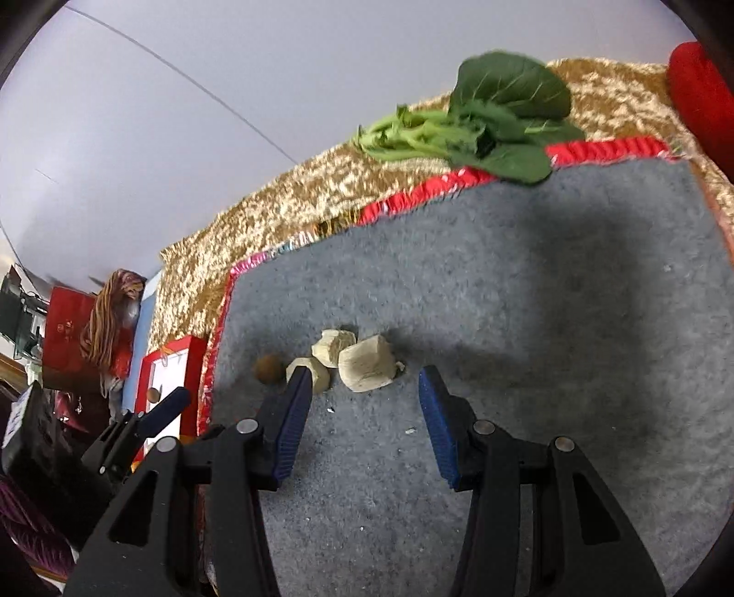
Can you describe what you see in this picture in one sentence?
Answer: My two gripper fingers are open over a grey cloth with a red border, where a few pale chunks and a small round brown item lie, with leafy greens at the cloth's far edge.
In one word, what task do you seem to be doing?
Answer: Grasping
Which is closer to the camera if you compare the spot at pixel x=275, y=413 and the spot at pixel x=297, y=103? Answer in a sentence.
Answer: Comparing the spot at pixel x=275, y=413 with the spot at pixel x=297, y=103, the nearer to the camera is the spot at pixel x=275, y=413.
Which is further into the scene, the bigger pale chunk at pixel x=367, y=364 or the point at pixel x=269, y=368? Answer in a sentence.
Answer: Comparing the bigger pale chunk at pixel x=367, y=364 with the point at pixel x=269, y=368, the object at greater depth is the point at pixel x=269, y=368.
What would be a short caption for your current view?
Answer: Gripper above pale chunks on grey cloth
